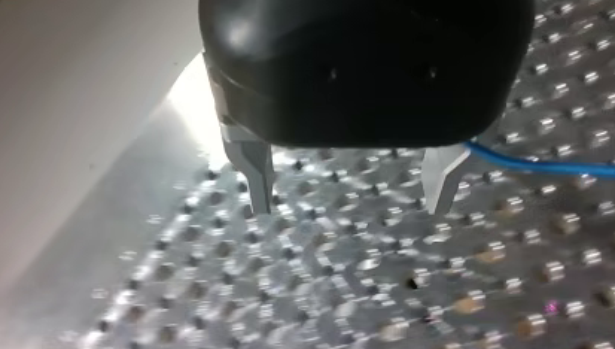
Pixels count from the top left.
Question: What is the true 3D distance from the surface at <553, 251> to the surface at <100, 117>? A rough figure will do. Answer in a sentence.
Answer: The straight-line distance between the surface at <553, 251> and the surface at <100, 117> is 0.25 meters.

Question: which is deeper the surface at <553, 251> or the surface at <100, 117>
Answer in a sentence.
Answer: Checking the surface at <553, 251> against the surface at <100, 117>, the farther from the camera turns out to be the surface at <100, 117>.

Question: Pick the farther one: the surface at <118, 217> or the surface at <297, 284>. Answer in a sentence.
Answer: In terms of distance to the camera, between the surface at <118, 217> and the surface at <297, 284> the larger belongs to the surface at <118, 217>.

